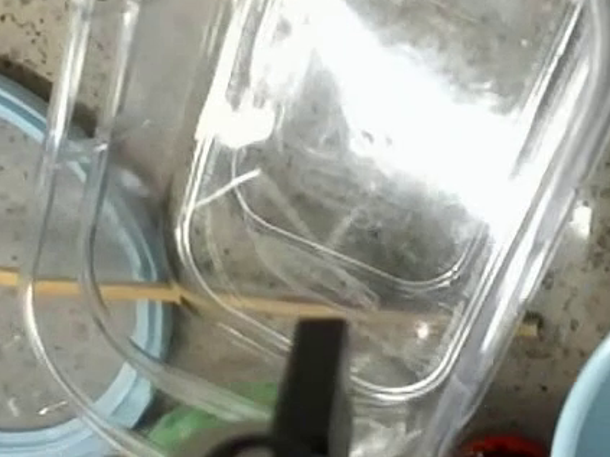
Query: How far does the spot at column 3, row 366 lie from the point of view of this shot (meters)?
Result: 0.458
Query: Tell me the distance from the camera to the spot at column 105, row 400. In meters, please.
Result: 0.430
Query: quick q: the spot at column 144, row 428 under 1 meter from the cam?
Result: Yes.
Query: Checking: how far is the spot at column 28, row 157 from my camera right now (meters)?
Result: 0.409
Query: does the camera sit more than 0.22 meters from the spot at column 45, row 327
Result: Yes.
Query: how far the spot at column 28, row 157 from the spot at column 492, row 129
In meters, please.
Result: 0.174
Query: At what distance from the camera does the spot at column 492, row 129 appear (meters)?
Result: 0.348
Query: Tell me how far into the scene the spot at column 516, row 434 sits, measured from the camera. In meters, please.
Result: 0.399
